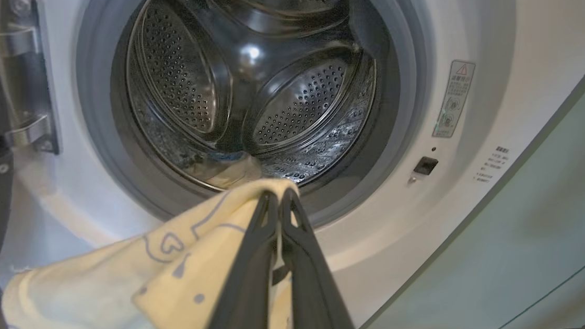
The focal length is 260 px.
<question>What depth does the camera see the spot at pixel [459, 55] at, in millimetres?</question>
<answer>About 240 millimetres</answer>
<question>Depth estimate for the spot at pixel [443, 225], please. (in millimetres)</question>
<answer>About 357 millimetres</answer>
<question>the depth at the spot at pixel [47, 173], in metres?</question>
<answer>About 0.251 metres</answer>
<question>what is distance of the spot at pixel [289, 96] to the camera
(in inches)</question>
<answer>About 23.1 inches</answer>
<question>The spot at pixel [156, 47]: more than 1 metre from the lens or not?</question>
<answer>No</answer>
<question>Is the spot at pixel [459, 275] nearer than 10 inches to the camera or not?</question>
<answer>No</answer>
